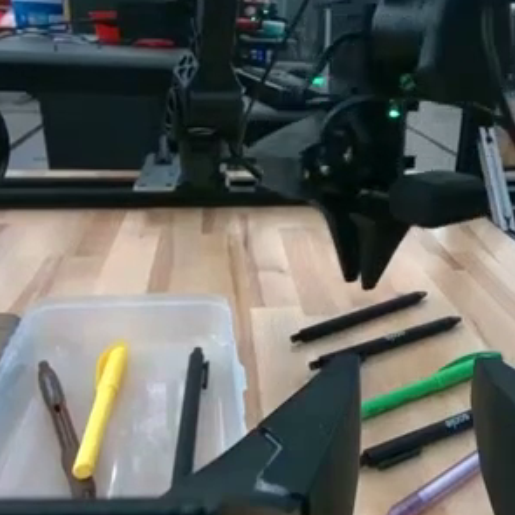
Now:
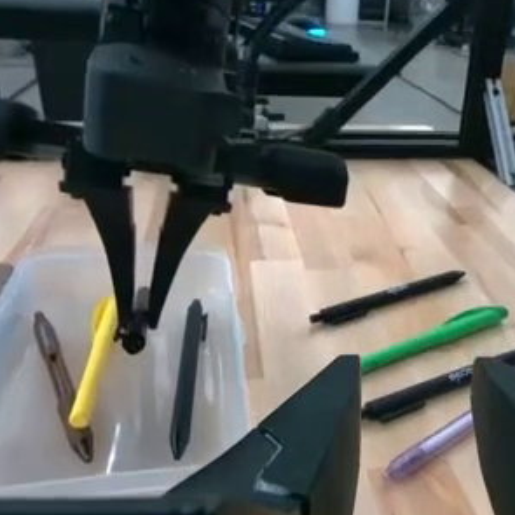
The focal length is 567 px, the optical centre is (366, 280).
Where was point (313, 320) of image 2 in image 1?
[312, 367]
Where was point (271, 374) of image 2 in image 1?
hidden
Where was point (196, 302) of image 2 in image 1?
[197, 350]
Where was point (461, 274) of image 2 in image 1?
[457, 320]
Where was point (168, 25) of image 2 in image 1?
moved
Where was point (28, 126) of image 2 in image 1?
moved
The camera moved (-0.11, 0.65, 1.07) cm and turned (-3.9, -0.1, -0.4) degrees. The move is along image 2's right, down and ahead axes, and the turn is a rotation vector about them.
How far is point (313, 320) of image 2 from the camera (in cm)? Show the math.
In image 1: (312, 367)
Lens distortion: small
Without the rotation = (312, 367) rotated by (3.9, 0.1, 0.4) degrees = (313, 327)
Shift in y = 327 - 320 = 7 px, too small to triangulate
Estimated depth ≈ 40.8 cm
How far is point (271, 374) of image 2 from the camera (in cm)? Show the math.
In image 1: hidden, so can't triangulate
Estimated depth ≈ 35.6 cm
